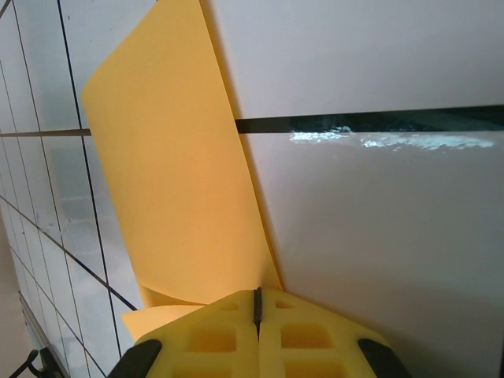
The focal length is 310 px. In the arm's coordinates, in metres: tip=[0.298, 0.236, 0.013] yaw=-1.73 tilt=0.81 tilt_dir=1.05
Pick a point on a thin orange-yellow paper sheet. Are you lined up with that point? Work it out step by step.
Thin orange-yellow paper sheet: pixel (156, 104)
Going straight down, the gripper lands at: (266, 302)
Gap right in the picture ~ -0.047 m
Gap up in the picture ~ 0.061 m
Picture right, in the arm's axes = (cos(yaw), sin(yaw)) = (cos(-1.73), sin(-1.73)) = (-0.159, -0.987)
Picture up, in the arm's axes = (-sin(yaw), cos(yaw)) = (0.987, -0.159)
Move = gap right * picture right + gap up * picture up = -0.047 * (-0.159, -0.987) + 0.061 * (0.987, -0.159) = (0.068, 0.037) m
Target = tip + move = (0.298, 0.236) + (0.068, 0.037) = (0.366, 0.273) m
Distance to move = sqrt(0.068**2 + 0.037**2) = 0.077 m
Lined up (within 0.02 m)? 0.077 >= 0.02, so no
